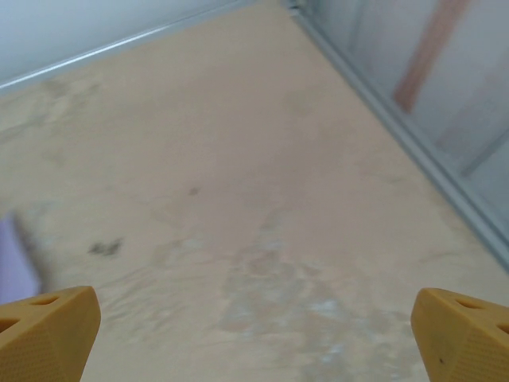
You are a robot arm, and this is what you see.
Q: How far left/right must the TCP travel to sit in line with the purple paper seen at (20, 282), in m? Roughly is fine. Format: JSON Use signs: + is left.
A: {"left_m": 0.21}
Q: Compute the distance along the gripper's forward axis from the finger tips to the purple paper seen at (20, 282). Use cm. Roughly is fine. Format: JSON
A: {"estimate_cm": 14}
